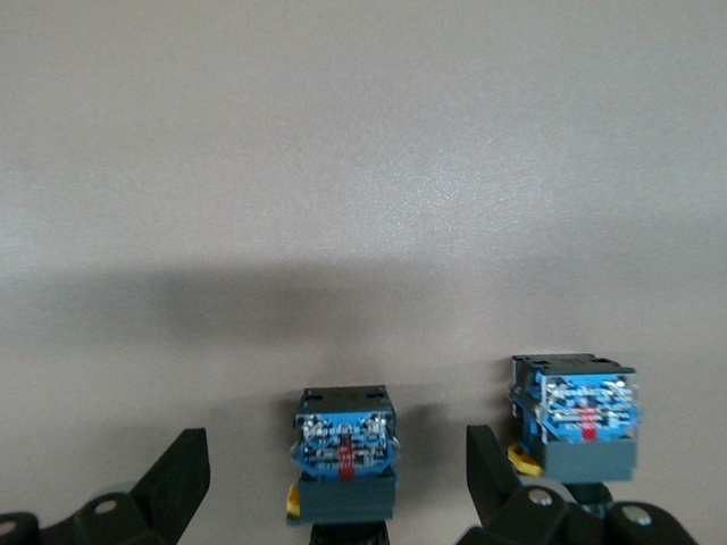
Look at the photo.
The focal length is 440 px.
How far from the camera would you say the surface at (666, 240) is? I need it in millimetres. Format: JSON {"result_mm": 168}
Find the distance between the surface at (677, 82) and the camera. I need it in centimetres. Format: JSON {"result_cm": 16.4}
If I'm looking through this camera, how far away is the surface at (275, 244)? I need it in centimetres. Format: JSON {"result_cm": 16.4}
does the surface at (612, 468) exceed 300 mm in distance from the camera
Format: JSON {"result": false}
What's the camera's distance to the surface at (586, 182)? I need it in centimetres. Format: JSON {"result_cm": 16.6}
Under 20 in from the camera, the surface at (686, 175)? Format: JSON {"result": true}
